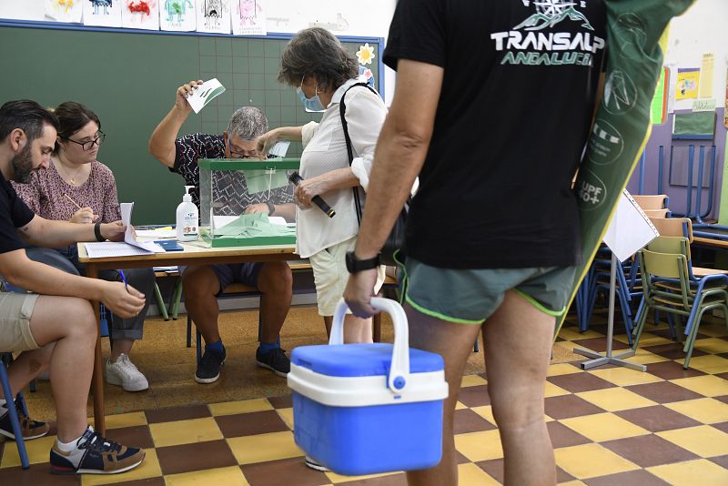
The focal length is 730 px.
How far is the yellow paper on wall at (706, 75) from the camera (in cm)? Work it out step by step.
Edges: (707, 53), (706, 98)
Physical span ≈ 32.2 cm
Span in the image = √((707 - 706)² + (98 - 53)²) = 45 px
Distance from the camera = focal length · physical span / span in the image = 730 · 32.2 / 45 = 522.4 cm
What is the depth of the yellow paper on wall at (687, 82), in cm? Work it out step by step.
Edges: (687, 67), (687, 99)
Physical span ≈ 23.2 cm
Span in the image = 99 - 67 = 32 px
Distance from the camera = focal length · physical span / span in the image = 730 · 23.2 / 32 = 529.2 cm
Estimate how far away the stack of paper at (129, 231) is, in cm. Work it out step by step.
Edges: (85, 249), (164, 249)
Physical span ≈ 32.1 cm
Span in the image = 164 - 85 = 79 px
Distance from the camera = focal length · physical span / span in the image = 730 · 32.1 / 79 = 296.6 cm
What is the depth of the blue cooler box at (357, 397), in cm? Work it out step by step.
Edges: (373, 297), (373, 474)
Physical span ≈ 31.5 cm
Span in the image = 474 - 297 = 177 px
Distance from the camera = focal length · physical span / span in the image = 730 · 31.5 / 177 = 129.9 cm
